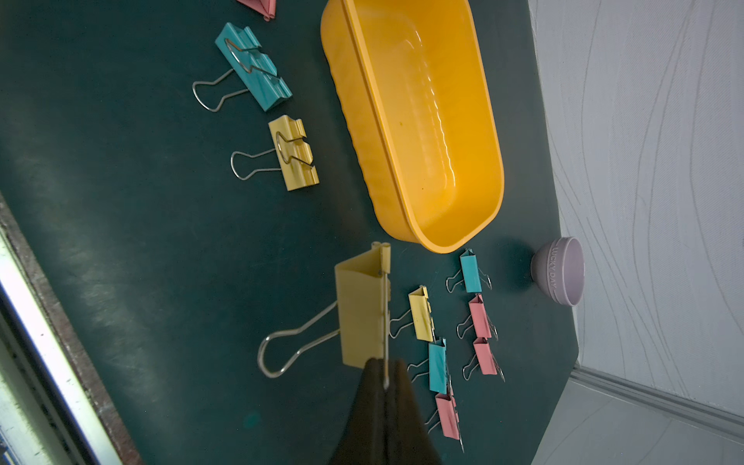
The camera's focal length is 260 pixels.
| required jaw opening for the yellow clip at column 288, row 130 | 1.1 inches |
